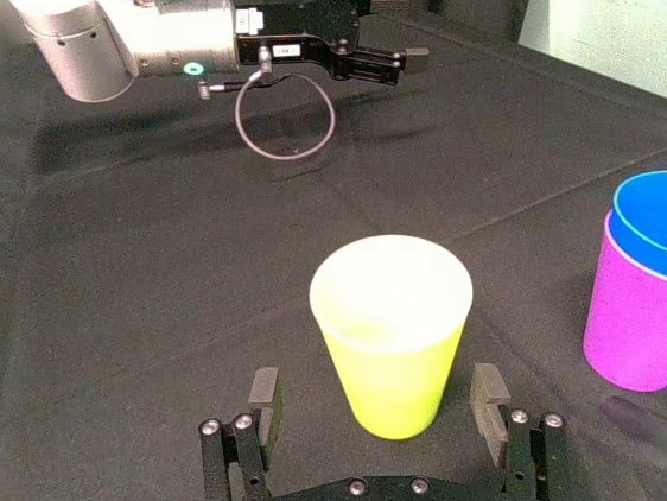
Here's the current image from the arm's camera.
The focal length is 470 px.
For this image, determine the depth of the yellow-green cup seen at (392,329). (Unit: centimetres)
21.6
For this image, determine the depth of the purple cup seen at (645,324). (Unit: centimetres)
19.2
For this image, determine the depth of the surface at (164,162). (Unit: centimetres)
45.6
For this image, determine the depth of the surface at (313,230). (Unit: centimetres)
35.1
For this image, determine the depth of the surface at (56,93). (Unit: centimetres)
63.2
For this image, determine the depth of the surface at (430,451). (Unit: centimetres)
21.5
